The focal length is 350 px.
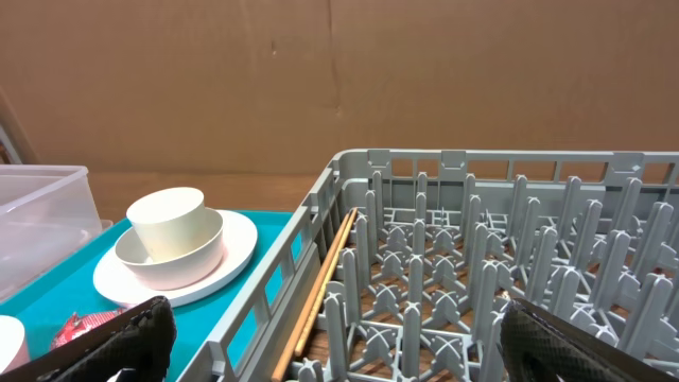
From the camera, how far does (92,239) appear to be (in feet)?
1.625

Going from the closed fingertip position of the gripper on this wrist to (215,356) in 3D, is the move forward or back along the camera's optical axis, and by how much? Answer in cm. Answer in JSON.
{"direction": "forward", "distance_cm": 9.9}

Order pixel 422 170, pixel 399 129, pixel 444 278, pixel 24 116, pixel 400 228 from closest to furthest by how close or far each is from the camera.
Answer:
1. pixel 444 278
2. pixel 400 228
3. pixel 422 170
4. pixel 399 129
5. pixel 24 116

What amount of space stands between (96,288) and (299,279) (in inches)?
10.56

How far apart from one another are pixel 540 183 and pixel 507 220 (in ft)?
0.211

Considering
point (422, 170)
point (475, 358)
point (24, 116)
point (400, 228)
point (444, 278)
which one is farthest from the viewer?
point (24, 116)

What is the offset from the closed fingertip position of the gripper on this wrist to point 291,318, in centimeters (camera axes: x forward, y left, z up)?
(19.0, 3.7, -7.2)

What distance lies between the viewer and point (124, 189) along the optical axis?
0.677 m

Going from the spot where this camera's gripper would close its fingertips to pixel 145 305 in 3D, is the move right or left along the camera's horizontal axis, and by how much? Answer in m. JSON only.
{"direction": "left", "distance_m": 0.048}

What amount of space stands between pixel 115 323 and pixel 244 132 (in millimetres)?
609

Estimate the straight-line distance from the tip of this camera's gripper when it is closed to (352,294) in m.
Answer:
0.210

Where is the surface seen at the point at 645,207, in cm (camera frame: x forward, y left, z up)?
(40.0, -36.3, -2.1)

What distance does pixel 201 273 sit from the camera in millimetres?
377

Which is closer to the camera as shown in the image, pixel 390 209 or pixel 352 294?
pixel 352 294

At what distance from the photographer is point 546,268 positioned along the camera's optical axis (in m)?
0.292

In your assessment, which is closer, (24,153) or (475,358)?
(475,358)

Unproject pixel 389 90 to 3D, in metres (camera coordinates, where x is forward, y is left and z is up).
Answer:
(0.562, -0.087, 0.161)

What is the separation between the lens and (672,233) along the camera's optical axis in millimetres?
359

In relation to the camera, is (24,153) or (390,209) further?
(24,153)

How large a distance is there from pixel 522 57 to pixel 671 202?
0.259 meters

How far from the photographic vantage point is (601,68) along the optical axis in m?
0.485

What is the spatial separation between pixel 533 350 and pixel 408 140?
0.531 meters

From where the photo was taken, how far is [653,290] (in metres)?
0.222

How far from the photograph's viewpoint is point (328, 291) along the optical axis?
1.095 ft

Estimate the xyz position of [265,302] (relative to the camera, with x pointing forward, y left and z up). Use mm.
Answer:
(247, 51, -82)

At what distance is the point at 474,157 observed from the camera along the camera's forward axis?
0.423 meters

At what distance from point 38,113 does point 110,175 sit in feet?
0.727
